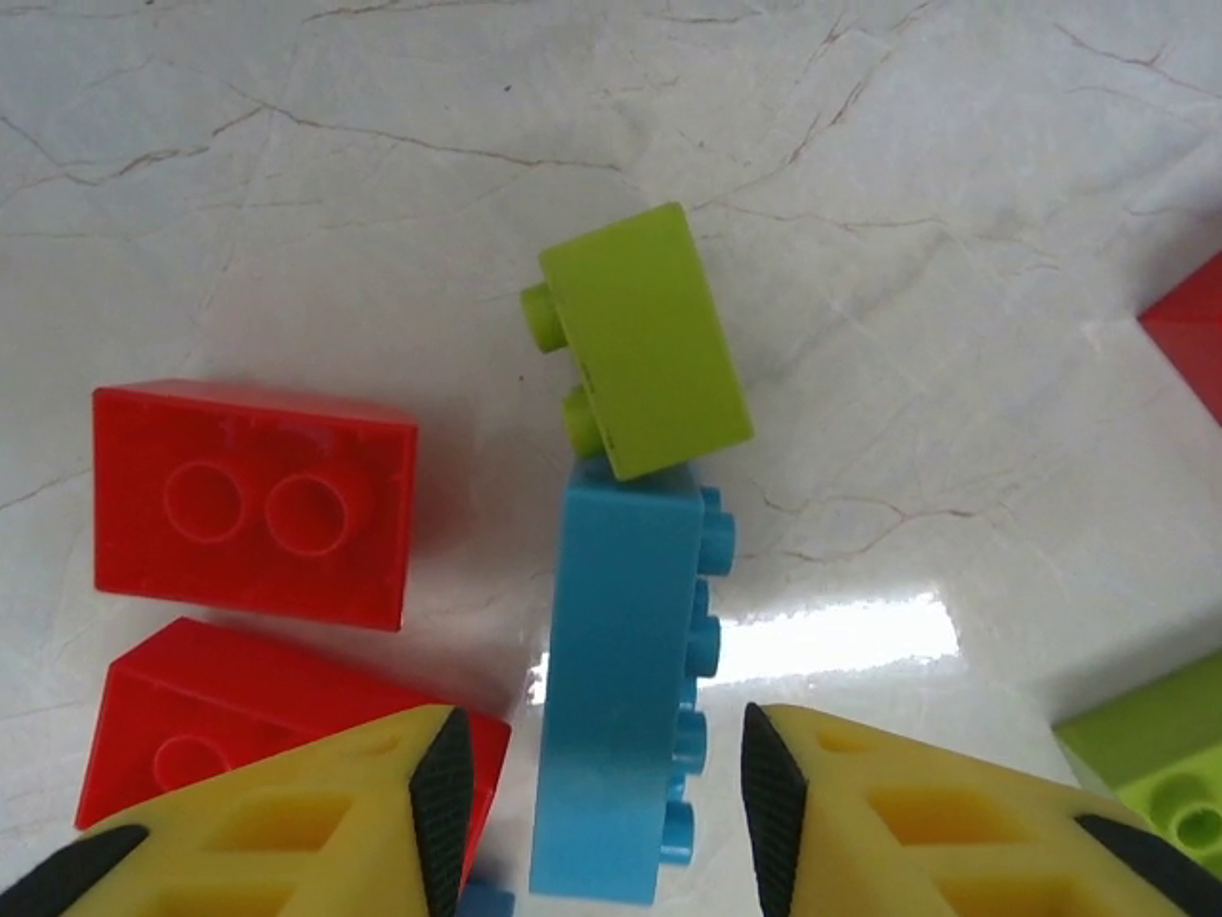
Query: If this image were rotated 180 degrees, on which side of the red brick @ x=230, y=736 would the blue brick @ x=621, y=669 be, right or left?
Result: Left
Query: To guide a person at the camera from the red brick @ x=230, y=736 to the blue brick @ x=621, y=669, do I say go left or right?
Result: Right
